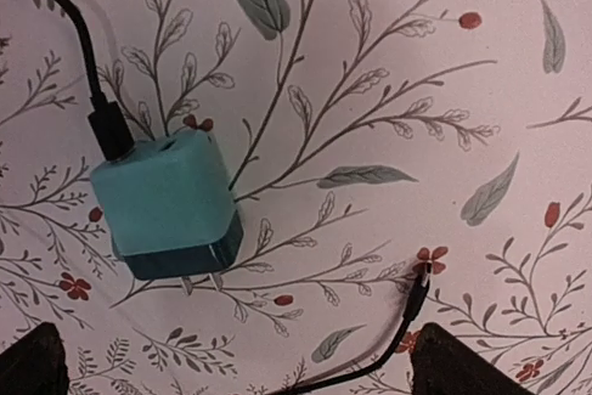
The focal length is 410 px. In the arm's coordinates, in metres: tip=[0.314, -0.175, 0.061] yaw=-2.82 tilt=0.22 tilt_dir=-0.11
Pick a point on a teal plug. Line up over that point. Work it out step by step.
Teal plug: pixel (165, 197)
Going straight down, the gripper lands at: (273, 222)
Error right in the picture ~ -0.031 m
Error up in the picture ~ 0.021 m
Picture right, in the arm's axes = (cos(yaw), sin(yaw)) = (cos(-2.82), sin(-2.82)) = (-0.949, -0.316)
Picture up, in the arm's axes = (-sin(yaw), cos(yaw)) = (0.316, -0.949)
Move = error right * picture right + error up * picture up = -0.031 * (-0.949, -0.316) + 0.021 * (0.316, -0.949) = (0.036, -0.010) m
New position = tip + move = (0.314, -0.175) + (0.036, -0.010) = (0.350, -0.185) m
Length of the move = sqrt(0.036**2 + (-0.010)**2) = 0.037 m
Lined up to begin with (within 0.02 m)? 0.037 >= 0.02, so no
